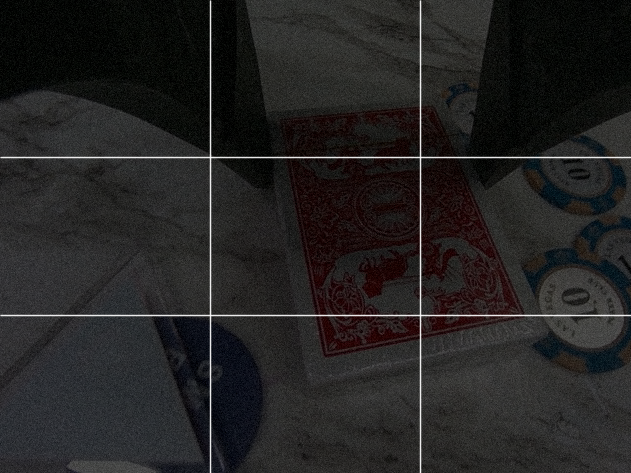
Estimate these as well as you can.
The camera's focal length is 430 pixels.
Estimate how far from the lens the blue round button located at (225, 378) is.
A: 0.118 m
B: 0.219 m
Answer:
A
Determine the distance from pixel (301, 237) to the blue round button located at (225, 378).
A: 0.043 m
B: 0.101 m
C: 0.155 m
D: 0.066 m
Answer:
A
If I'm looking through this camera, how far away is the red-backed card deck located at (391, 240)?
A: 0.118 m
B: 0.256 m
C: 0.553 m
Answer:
A
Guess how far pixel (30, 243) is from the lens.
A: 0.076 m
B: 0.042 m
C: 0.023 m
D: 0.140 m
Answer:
D
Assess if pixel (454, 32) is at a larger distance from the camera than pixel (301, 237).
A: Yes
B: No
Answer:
A
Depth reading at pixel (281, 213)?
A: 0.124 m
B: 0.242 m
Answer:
A
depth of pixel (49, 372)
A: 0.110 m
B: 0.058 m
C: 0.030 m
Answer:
A
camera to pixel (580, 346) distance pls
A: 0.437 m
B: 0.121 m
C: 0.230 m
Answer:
B
